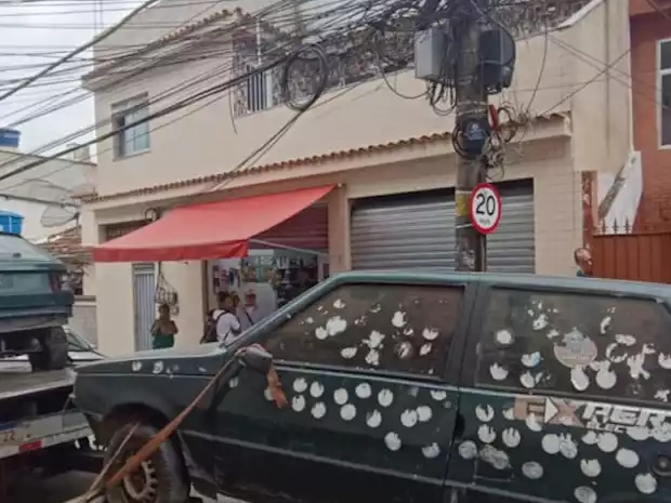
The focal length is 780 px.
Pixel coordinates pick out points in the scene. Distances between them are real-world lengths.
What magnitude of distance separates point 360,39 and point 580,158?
3.83 meters

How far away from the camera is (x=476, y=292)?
362cm

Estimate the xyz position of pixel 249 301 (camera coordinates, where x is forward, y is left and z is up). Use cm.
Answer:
(1366, 151, -89)

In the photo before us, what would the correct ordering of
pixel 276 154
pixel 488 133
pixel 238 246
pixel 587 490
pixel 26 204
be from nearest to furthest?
pixel 587 490
pixel 488 133
pixel 238 246
pixel 276 154
pixel 26 204

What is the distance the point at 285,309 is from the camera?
409cm

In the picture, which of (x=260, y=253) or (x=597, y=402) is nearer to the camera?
(x=597, y=402)

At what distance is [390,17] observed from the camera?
897 cm

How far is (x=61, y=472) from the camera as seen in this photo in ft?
18.9

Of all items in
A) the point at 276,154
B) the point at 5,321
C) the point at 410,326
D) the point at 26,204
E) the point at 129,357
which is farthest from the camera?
the point at 26,204

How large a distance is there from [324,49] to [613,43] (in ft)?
12.9

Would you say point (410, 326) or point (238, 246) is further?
point (238, 246)

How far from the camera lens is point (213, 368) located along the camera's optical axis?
412cm

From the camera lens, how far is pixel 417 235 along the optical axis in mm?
11304

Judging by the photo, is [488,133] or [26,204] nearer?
[488,133]

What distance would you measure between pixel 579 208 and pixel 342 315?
6.46 metres

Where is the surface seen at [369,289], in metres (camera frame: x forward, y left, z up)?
(3.94, -0.17, -0.19)

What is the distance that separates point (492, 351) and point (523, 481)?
0.58m

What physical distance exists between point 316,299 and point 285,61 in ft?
20.3

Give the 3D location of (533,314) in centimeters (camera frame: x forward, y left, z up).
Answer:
(347, -87, -28)

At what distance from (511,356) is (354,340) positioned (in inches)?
31.3

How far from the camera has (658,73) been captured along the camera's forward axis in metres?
11.5

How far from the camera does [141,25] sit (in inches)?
633

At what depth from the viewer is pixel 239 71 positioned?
47.0ft
